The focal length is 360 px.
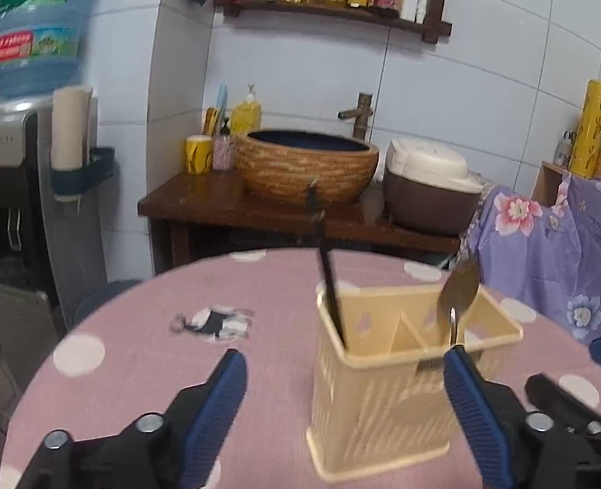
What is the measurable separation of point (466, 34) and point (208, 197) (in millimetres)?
986

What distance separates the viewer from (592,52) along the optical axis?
0.89 metres

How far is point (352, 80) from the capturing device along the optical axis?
1.07m

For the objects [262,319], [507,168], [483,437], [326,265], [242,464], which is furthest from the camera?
[507,168]

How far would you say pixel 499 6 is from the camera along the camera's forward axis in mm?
890

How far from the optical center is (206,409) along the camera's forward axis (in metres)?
0.09

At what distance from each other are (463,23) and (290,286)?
3.505 ft

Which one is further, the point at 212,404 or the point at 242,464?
the point at 242,464

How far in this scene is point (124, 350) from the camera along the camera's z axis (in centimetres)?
36.5

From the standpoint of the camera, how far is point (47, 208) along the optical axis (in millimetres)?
639

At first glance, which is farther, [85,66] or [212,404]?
[85,66]

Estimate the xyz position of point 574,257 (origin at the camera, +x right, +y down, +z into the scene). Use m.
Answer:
(0.777, 0.030, 0.791)

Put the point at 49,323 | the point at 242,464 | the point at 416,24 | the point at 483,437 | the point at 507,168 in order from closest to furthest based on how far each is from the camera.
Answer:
1. the point at 483,437
2. the point at 242,464
3. the point at 49,323
4. the point at 416,24
5. the point at 507,168

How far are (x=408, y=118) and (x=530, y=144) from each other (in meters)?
0.50

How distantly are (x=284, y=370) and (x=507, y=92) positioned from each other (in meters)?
1.20

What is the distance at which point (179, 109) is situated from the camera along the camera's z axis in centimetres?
94.9

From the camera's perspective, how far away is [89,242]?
84.9 cm

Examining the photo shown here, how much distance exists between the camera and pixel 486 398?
0.08 metres

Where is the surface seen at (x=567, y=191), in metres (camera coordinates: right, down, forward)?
(0.873, -0.188, 0.921)

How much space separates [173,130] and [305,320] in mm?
747

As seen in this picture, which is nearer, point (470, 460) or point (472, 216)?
point (470, 460)

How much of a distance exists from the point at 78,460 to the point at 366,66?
1200 mm

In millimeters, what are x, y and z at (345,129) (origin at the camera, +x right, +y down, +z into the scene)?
(145, -385, 1141)
